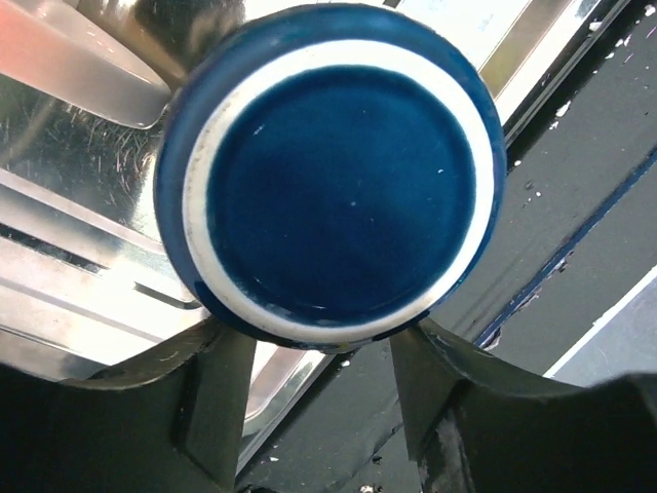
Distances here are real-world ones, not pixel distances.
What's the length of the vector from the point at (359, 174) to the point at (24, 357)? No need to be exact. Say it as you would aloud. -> eighteen centimetres
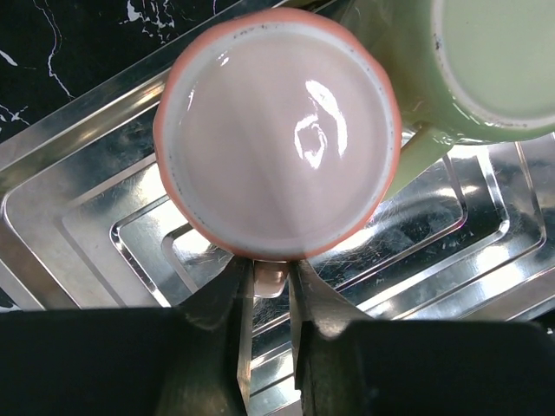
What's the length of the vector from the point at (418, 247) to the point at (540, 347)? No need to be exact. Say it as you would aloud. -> twenty centimetres
